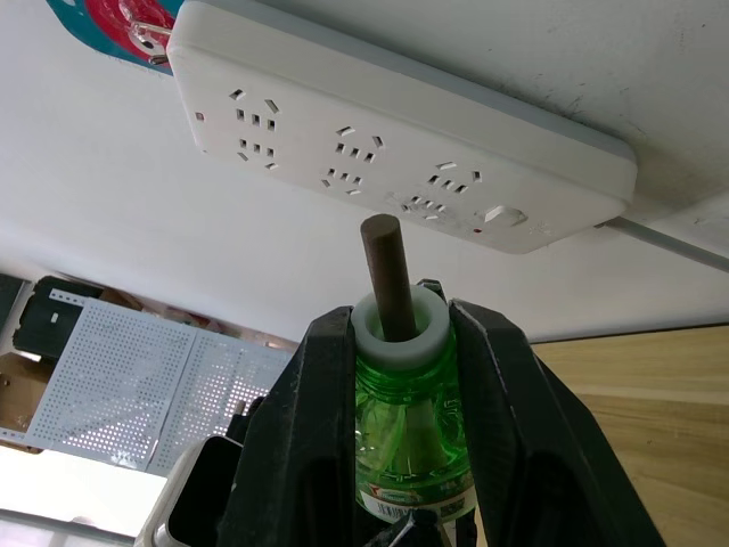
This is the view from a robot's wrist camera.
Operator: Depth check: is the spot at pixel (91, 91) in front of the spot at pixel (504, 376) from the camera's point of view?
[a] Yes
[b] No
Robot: [b] No
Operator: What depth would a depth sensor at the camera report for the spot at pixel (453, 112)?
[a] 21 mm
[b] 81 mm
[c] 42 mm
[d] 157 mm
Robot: [d] 157 mm
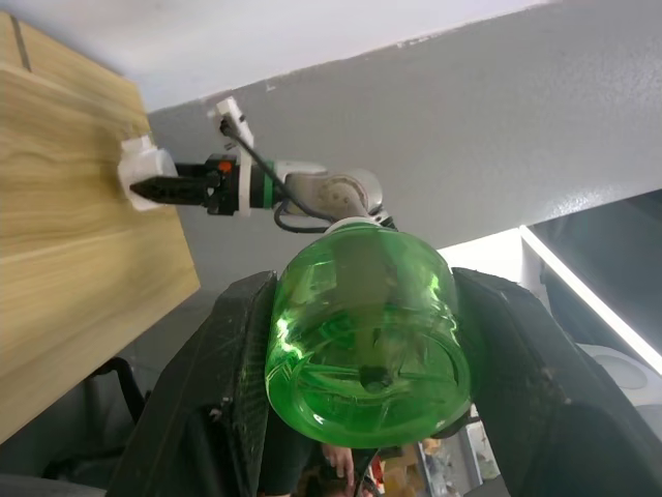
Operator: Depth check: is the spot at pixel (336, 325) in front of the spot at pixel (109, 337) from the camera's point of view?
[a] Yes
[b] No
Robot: [a] Yes
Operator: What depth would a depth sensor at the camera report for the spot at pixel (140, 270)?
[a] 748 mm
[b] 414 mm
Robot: [b] 414 mm
